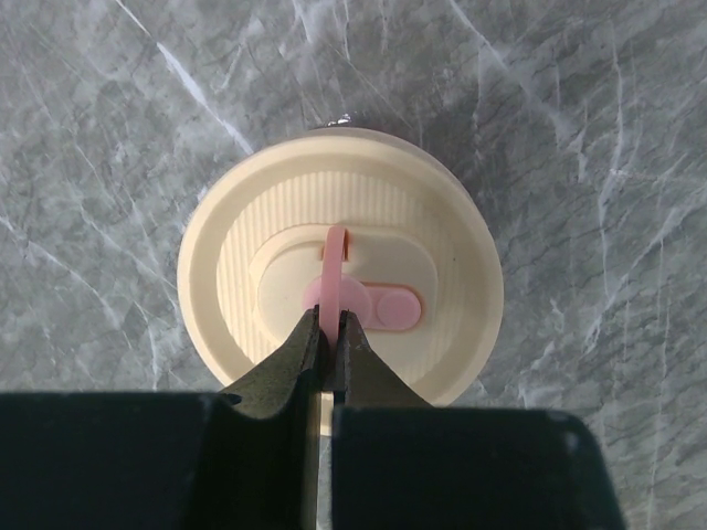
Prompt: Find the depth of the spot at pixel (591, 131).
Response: 7.4 inches.

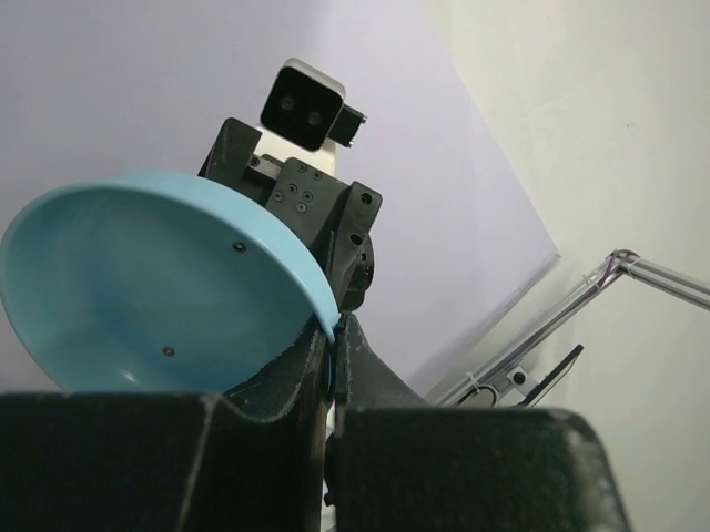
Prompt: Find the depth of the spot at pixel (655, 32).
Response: 30.3 inches.

